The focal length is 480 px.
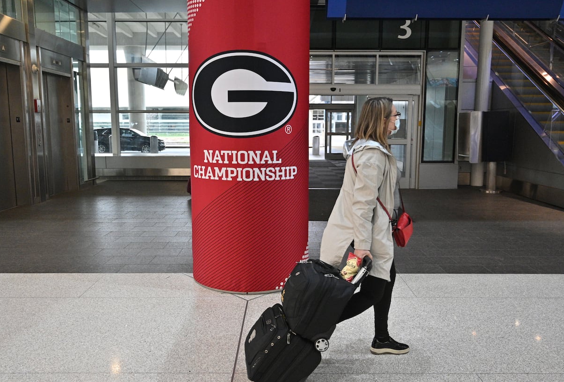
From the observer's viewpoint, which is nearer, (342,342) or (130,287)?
(342,342)

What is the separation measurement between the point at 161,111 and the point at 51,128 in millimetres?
3613

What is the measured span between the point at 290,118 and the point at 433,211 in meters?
5.26

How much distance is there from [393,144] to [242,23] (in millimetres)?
8159

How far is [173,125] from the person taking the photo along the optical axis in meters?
13.8

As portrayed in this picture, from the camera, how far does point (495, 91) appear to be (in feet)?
38.6

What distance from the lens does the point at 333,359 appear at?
309cm

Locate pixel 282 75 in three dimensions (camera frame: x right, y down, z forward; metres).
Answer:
(0.01, -0.96, 3.98)

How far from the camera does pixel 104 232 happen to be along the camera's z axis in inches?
268

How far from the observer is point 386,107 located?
111 inches

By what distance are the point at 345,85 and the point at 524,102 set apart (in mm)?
4054

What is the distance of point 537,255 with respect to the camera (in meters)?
5.63

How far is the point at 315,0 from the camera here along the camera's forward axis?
36.2ft

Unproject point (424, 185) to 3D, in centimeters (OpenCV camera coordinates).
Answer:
(345, -12, 1148)

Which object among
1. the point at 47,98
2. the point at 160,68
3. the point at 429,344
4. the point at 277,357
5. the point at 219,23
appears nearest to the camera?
the point at 277,357

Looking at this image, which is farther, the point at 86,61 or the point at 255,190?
the point at 86,61

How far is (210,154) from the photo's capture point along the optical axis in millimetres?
4117

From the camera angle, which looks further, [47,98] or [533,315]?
[47,98]

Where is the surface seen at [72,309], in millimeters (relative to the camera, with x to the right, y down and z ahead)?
(-1710, 967, 3893)

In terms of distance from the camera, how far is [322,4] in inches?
446

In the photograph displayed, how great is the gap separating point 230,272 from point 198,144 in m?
1.17

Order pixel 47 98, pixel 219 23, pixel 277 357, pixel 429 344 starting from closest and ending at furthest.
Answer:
pixel 277 357 < pixel 429 344 < pixel 219 23 < pixel 47 98

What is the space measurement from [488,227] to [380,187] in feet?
16.6
